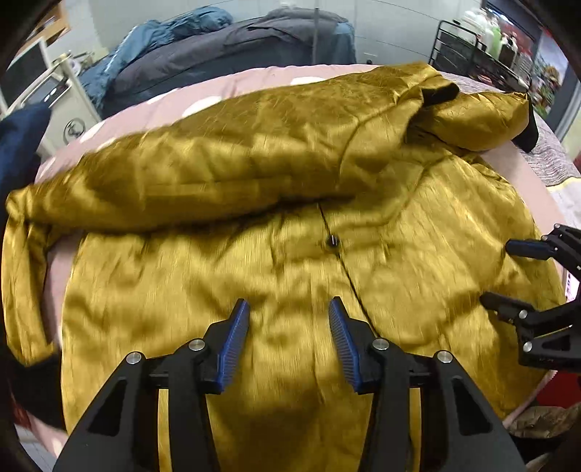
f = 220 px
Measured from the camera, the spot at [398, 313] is 97 millimetres away.
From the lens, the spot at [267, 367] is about 89 millimetres away.
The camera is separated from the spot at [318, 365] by 89 millimetres.
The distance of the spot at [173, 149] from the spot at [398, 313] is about 144 millimetres.
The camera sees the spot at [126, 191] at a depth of 104 millimetres.
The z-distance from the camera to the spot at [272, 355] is 92 millimetres.
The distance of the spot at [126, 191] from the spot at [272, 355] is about 119 millimetres.
